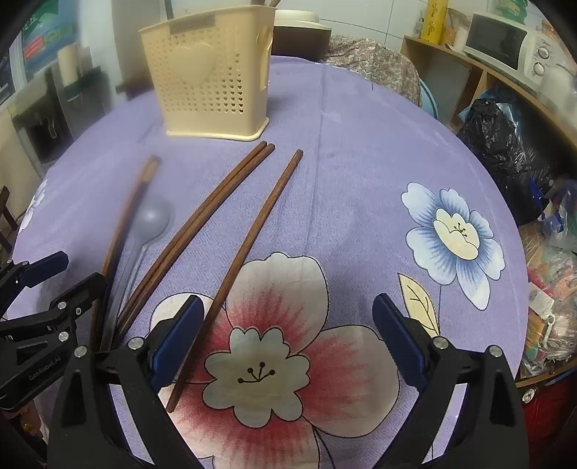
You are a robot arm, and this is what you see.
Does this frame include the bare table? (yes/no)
no
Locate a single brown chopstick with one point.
252,238
